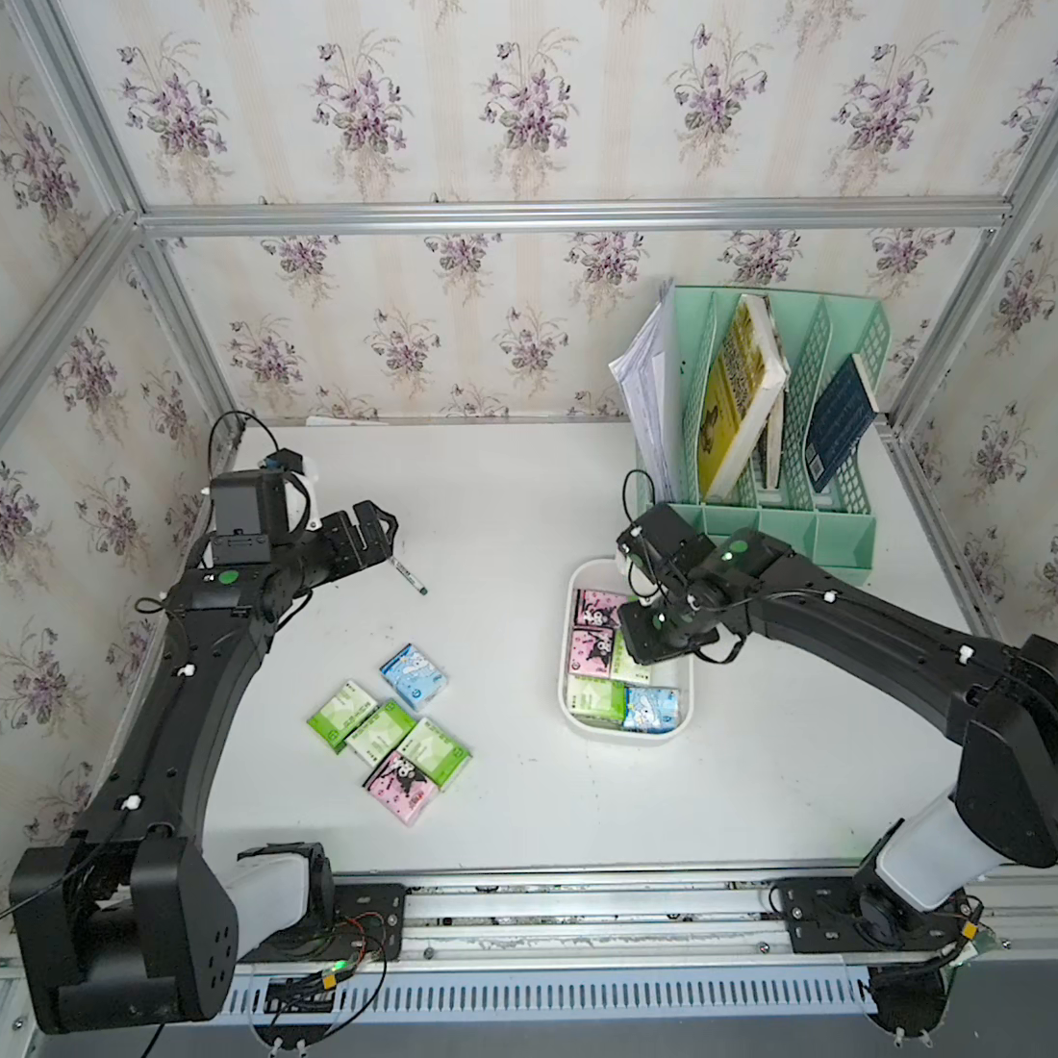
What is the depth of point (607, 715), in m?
0.868
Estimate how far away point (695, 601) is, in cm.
61.1
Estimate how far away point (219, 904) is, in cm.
43.5
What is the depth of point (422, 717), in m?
0.881
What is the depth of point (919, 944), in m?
0.732
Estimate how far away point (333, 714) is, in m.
0.870
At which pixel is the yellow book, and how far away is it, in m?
(727, 441), 1.010 m
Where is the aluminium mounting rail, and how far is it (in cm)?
(1038, 913), 77.0 cm
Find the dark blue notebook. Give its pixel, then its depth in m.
(833, 433), 1.087 m
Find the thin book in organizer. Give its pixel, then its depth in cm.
(774, 442), 105.5 cm
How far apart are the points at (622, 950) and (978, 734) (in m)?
0.494
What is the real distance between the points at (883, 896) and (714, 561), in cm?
36.5
